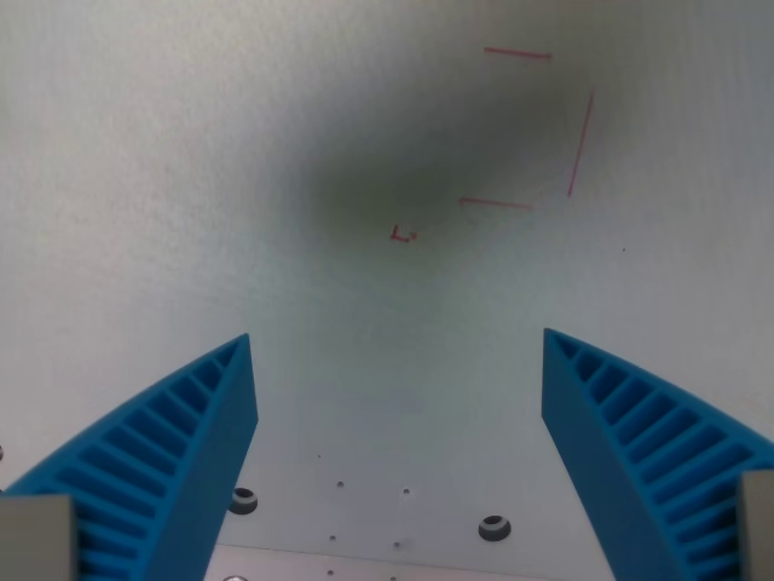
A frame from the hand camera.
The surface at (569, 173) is 0 millimetres above the table.
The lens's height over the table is 323 millimetres.
